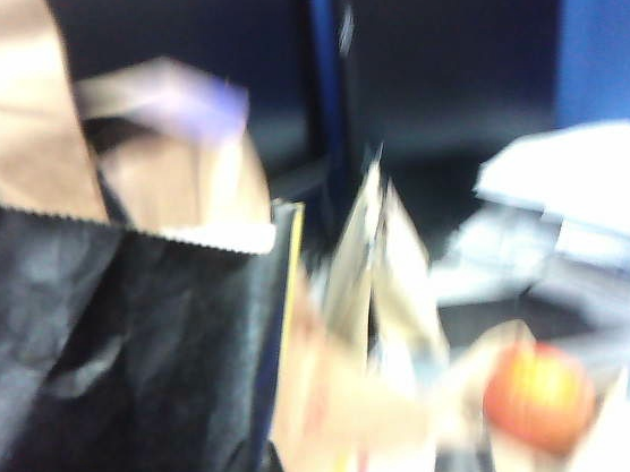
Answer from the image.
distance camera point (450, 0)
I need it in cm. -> Roughly 60.4 cm
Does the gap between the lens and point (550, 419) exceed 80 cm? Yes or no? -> No
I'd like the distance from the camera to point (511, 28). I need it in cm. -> Roughly 65.6 cm
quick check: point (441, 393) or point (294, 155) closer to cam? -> Point (441, 393)
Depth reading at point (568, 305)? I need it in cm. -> Roughly 54.9 cm
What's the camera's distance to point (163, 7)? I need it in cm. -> Roughly 43.4 cm
